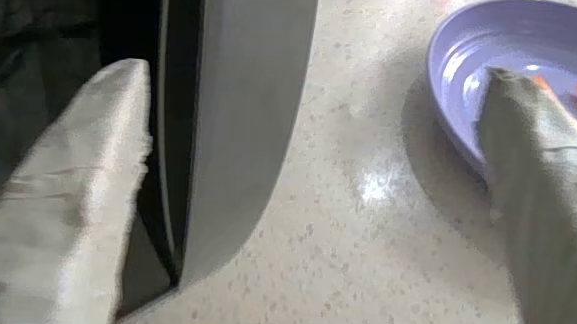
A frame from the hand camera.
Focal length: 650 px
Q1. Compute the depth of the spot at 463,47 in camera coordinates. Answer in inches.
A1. Roughly 16.9 inches

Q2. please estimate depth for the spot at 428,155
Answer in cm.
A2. Roughly 38.2 centimetres

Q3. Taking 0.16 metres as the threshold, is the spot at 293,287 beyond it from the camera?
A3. Yes

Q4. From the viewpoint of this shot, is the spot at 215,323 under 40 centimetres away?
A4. Yes

